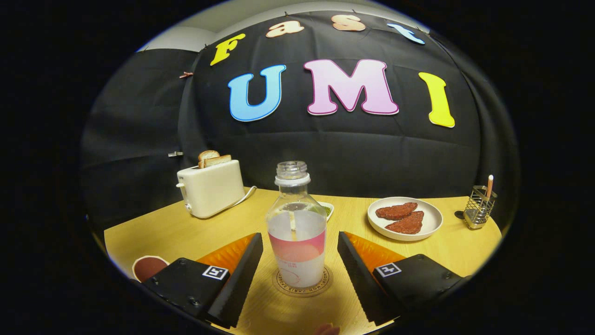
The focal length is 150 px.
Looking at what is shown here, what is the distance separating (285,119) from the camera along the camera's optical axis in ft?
1.814

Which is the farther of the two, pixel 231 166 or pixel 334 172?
pixel 334 172

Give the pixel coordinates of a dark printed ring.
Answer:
[281, 284]

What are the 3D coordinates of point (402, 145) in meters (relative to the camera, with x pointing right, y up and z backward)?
(0.348, 0.112, -0.438)

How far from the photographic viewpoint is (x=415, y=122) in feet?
1.318

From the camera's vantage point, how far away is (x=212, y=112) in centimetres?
69.1

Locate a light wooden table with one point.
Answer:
(163, 231)

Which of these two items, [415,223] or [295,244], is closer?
[295,244]

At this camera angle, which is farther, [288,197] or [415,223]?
[415,223]

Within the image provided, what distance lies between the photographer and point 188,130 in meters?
0.781

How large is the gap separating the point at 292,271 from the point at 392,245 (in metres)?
0.200

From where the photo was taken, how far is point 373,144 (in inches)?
18.58

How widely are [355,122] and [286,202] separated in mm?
464

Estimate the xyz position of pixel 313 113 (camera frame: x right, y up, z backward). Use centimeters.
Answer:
(3.9, 25.0, -51.1)

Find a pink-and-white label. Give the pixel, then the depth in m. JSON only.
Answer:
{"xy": [297, 232], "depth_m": 0.112}

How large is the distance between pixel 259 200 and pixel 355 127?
43.7 centimetres

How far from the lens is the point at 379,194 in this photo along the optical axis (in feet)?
1.651

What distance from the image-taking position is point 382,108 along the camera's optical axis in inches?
16.96

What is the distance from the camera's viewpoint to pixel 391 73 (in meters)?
0.379

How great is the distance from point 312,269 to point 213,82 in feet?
3.496
